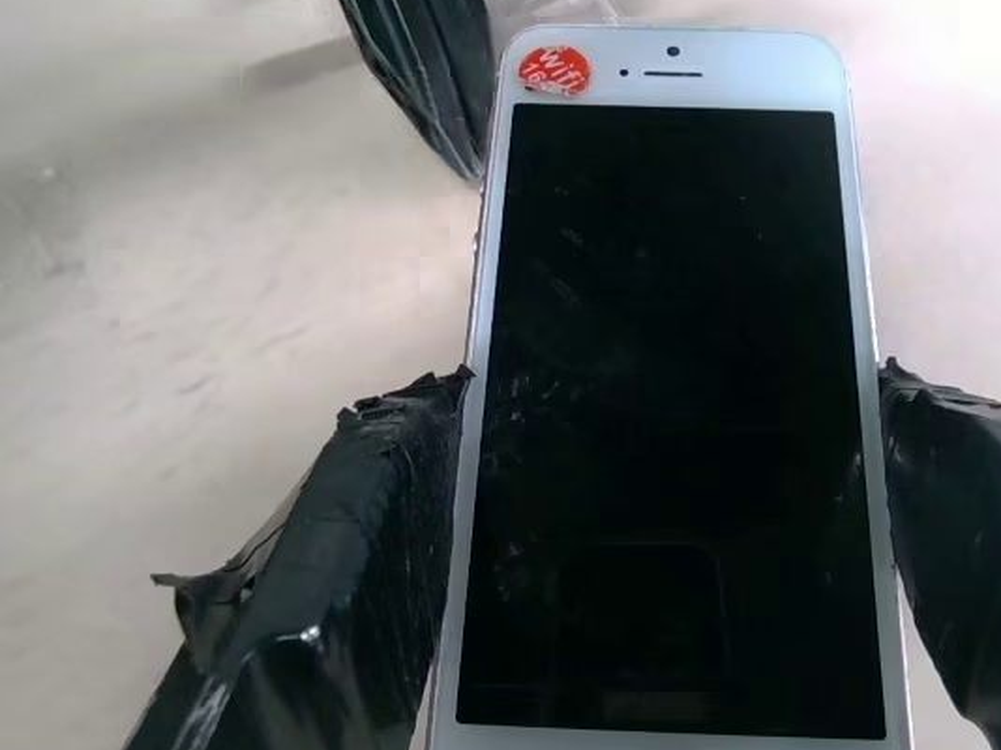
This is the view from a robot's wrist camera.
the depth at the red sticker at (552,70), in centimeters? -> Close to 12.6cm.
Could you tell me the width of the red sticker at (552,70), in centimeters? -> About 1.2cm across.
